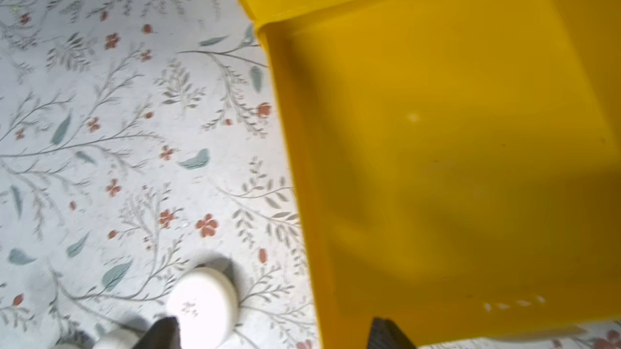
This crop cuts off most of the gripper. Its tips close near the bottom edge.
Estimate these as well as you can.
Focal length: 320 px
1. Tell me the gap between the fingertips and the bottom drawer at (x=476, y=170). Reply in plain English.
Around 6.7 inches to the bottom drawer at (x=476, y=170).
